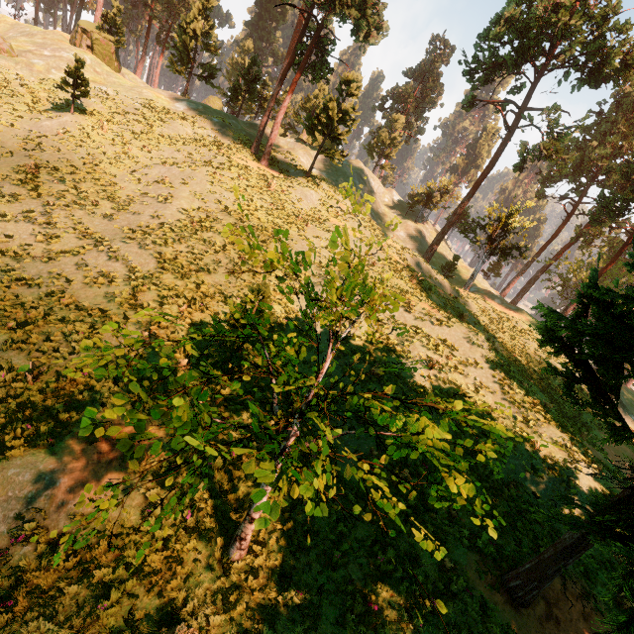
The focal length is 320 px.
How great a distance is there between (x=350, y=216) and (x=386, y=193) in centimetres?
2654

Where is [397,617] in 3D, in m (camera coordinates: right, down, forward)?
(1.73, 6.44, 6.79)

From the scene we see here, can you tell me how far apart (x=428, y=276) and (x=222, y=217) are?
18444 mm

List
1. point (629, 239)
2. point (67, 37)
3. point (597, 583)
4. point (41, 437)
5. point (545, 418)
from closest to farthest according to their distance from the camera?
point (41, 437) < point (597, 583) < point (545, 418) < point (629, 239) < point (67, 37)

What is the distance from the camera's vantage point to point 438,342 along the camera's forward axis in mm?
15891

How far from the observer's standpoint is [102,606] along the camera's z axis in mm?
5758

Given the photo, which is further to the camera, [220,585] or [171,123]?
[171,123]

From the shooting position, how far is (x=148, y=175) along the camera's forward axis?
66.0 feet

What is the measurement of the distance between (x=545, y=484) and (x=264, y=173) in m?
26.4

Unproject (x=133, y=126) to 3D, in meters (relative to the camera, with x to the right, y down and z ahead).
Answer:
(-14.62, -15.17, 25.22)

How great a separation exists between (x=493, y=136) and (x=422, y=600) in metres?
87.1

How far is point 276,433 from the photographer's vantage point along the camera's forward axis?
20.0 ft

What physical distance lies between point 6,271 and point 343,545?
1522 centimetres

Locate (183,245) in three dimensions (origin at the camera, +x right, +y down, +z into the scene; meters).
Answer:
(-6.56, -3.54, 15.61)

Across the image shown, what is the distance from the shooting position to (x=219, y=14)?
260 ft

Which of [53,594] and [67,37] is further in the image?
[67,37]

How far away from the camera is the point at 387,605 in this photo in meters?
6.97

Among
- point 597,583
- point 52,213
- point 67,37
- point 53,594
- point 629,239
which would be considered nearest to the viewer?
point 53,594

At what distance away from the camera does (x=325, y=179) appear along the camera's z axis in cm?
3591

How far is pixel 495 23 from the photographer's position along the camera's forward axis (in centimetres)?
2644

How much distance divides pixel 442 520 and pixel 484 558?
1267 millimetres

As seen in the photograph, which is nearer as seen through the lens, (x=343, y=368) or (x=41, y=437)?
(x=41, y=437)

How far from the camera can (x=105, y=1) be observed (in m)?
77.1
